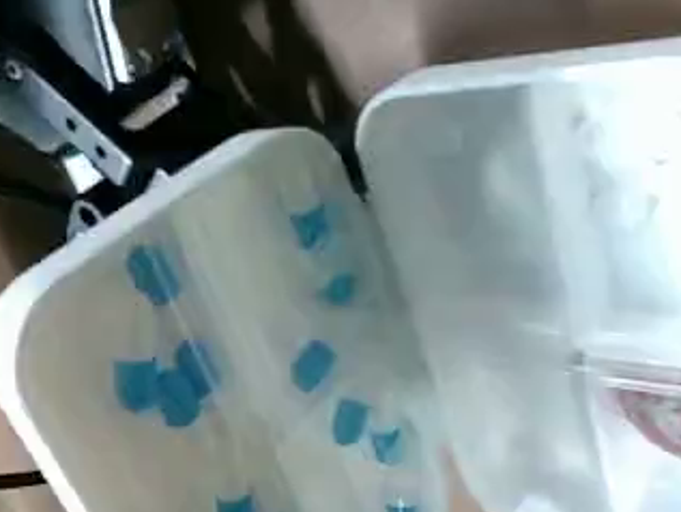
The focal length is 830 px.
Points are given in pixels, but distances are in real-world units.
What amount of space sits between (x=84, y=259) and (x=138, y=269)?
0.01 metres

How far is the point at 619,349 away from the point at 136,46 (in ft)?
0.39

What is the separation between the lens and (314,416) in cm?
17.5

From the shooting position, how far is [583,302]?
15.7 centimetres

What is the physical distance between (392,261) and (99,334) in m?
0.07

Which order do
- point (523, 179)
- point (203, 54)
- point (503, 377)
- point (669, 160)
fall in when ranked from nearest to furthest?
point (669, 160) → point (523, 179) → point (503, 377) → point (203, 54)

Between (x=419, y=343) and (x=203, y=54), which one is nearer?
(x=419, y=343)

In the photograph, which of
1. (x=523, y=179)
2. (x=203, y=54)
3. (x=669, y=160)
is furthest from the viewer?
(x=203, y=54)

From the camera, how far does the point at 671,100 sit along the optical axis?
12.6 centimetres

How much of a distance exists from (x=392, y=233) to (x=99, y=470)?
0.08 meters

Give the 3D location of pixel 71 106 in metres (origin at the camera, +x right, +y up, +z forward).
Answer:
(-0.060, 0.033, 0.188)

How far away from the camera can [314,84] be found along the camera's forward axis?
196 mm

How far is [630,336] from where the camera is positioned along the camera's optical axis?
15.4 centimetres

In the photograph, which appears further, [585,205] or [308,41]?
[308,41]

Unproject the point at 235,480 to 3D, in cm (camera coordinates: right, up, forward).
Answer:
(-2.1, -4.4, 16.2)

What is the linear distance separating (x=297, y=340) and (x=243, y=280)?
0.72 inches

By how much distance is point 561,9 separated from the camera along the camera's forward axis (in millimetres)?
144

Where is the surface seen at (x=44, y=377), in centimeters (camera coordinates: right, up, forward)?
(-5.0, -2.1, 13.9)

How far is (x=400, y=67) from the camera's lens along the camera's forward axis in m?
0.17

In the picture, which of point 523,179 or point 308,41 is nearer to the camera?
point 523,179

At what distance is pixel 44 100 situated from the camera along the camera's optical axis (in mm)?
192

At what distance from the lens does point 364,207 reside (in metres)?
0.18
